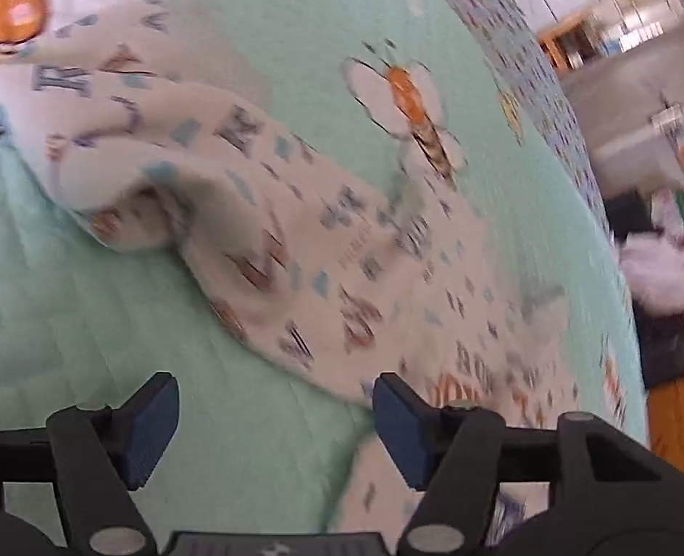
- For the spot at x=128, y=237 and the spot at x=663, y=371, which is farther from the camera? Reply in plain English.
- It's the spot at x=663, y=371.
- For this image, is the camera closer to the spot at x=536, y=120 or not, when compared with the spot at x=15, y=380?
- No.
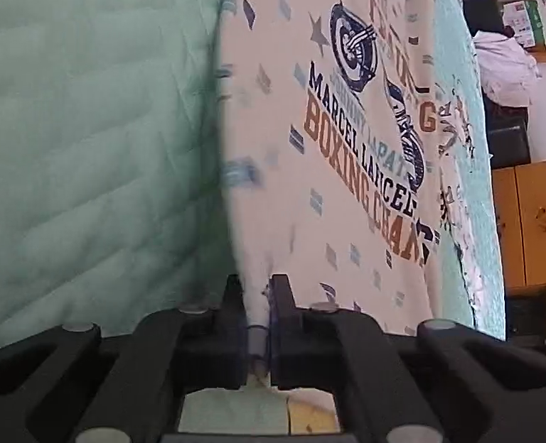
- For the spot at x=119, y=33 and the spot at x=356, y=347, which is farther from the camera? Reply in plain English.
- It's the spot at x=119, y=33.
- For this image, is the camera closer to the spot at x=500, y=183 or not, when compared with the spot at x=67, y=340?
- No.
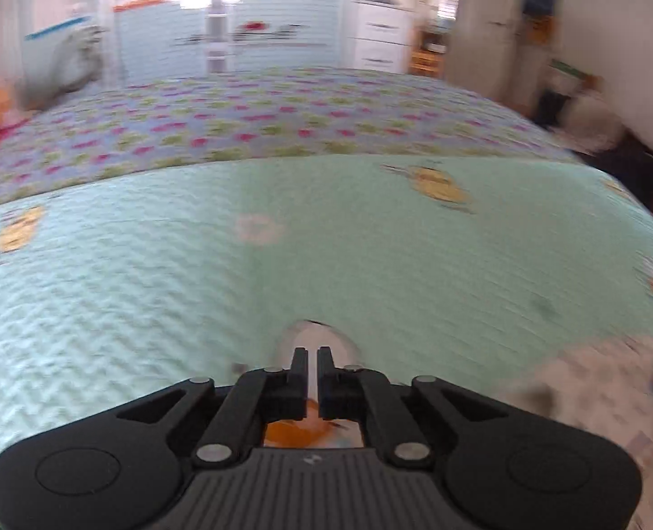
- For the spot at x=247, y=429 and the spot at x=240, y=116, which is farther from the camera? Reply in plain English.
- It's the spot at x=240, y=116.
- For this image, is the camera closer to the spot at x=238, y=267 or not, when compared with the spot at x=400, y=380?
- No.
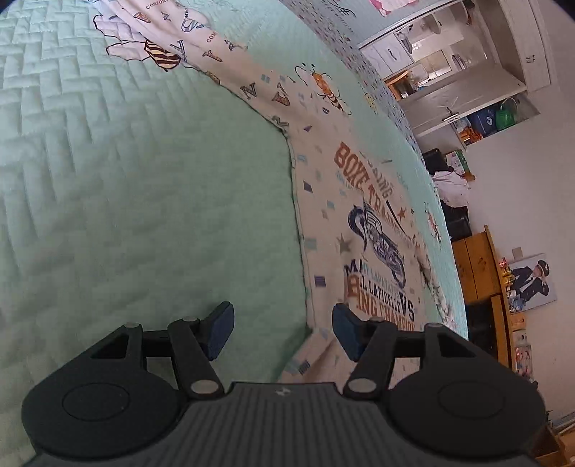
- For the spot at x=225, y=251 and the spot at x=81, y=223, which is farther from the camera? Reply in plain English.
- It's the spot at x=225, y=251.
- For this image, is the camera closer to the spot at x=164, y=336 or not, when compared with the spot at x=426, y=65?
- Yes.
